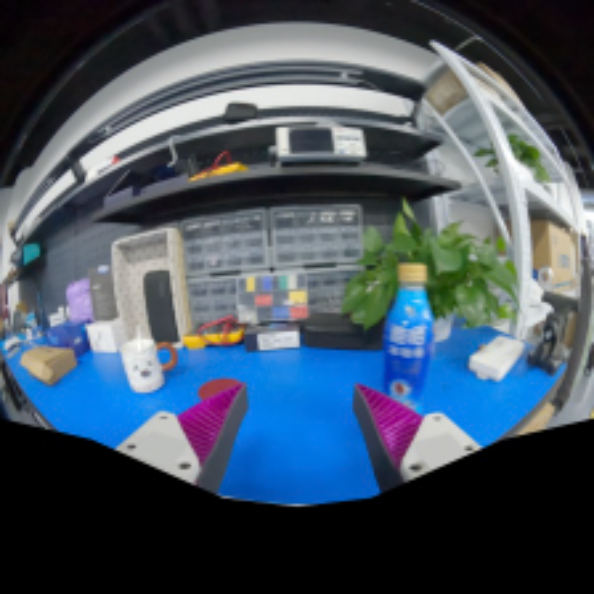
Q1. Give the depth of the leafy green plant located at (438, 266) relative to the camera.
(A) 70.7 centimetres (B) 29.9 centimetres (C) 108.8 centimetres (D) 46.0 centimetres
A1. (B)

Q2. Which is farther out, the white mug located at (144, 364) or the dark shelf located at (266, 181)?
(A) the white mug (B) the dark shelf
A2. (B)

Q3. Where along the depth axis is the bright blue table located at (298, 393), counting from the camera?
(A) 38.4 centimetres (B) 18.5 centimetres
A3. (A)

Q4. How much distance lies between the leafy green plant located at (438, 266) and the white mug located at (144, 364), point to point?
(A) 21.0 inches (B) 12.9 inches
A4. (A)

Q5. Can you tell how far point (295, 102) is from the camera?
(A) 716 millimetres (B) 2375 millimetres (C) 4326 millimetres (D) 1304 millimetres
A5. (A)

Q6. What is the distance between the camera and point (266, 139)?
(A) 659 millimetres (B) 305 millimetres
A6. (A)

